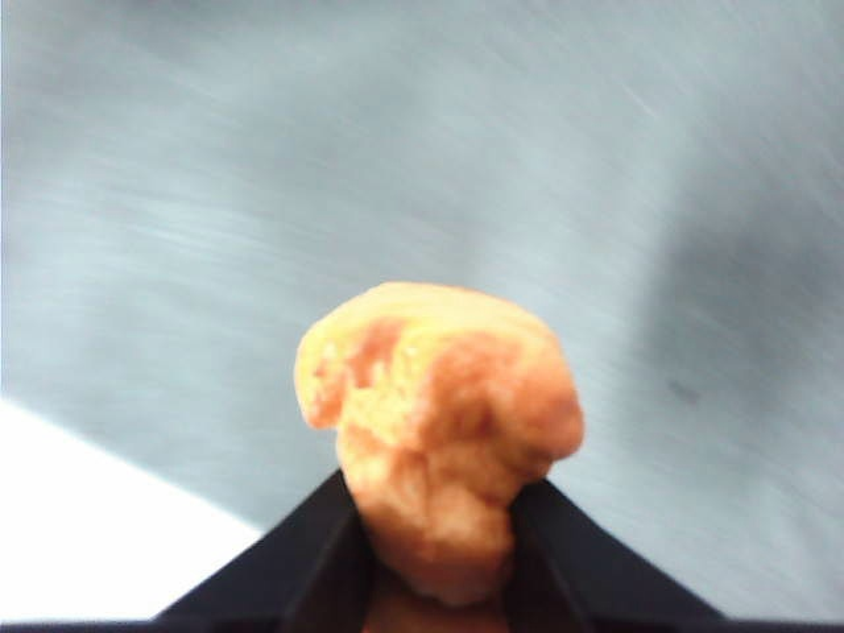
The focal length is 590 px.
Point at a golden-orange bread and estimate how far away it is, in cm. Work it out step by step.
Location: (441, 408)
Edges: (348, 486), (568, 369)
Apparent size = sqrt((568 - 348)**2 + (486 - 369)**2) = 249 px
Physical size ~ 3.7 cm
Depth = focal length * physical size / apparent size = 590 * 3.7 / 249 = 8.8 cm
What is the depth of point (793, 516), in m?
0.217
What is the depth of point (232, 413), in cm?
32.9
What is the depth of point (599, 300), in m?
0.253
